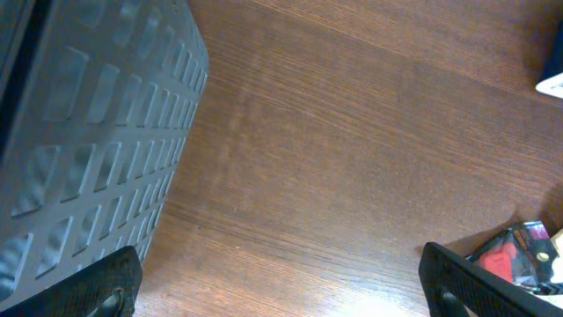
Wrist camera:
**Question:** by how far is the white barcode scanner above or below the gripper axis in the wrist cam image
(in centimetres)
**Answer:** up: 0.7 centimetres

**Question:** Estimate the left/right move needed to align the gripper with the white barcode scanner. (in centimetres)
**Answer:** right: 29.4 centimetres

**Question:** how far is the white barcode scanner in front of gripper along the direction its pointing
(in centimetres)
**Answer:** 24.5 centimetres

